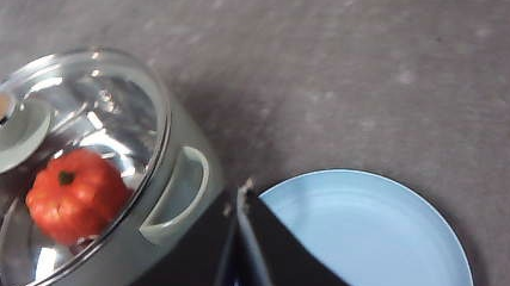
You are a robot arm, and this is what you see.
Is it the orange-red pumpkin or the steamer that's closer to the gripper fingers? Pretty sure it's the steamer.
Relative to the gripper, where exactly is the plate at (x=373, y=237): left/right, above/below, ahead/behind? Roughly is fine. The fingertips need to go 4 inches to the right, 7 inches down and 10 inches forward.
